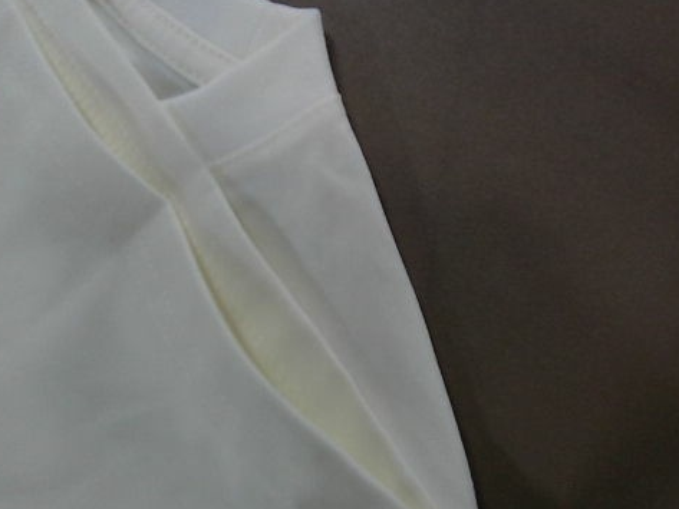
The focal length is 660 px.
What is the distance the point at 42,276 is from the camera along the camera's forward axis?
18.3 centimetres

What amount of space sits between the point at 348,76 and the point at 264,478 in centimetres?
10.1

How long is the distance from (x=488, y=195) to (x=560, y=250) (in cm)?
2.1

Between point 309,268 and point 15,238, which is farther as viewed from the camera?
point 15,238

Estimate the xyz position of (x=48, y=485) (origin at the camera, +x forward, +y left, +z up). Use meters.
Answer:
(0.181, 0.076, -0.061)

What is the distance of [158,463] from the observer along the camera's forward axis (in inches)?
6.82

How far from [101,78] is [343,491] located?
12.5 cm

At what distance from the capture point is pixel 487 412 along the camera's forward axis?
6.11 inches

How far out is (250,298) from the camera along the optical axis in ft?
0.55

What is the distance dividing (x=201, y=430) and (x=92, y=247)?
0.06 m

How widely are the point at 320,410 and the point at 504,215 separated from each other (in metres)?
0.06

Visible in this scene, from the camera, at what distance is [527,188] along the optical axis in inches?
6.07

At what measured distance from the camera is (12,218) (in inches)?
7.33

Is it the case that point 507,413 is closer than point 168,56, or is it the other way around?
point 507,413

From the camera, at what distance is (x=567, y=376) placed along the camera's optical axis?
0.495 ft

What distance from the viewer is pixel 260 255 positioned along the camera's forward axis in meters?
0.17

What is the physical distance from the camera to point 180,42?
17.6 cm

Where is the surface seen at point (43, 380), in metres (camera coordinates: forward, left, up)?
(0.182, 0.078, -0.033)

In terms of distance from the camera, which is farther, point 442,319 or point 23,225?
point 23,225

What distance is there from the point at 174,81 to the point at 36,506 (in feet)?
0.39

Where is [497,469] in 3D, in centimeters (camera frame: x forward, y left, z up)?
(15.4, -3.6, -5.0)
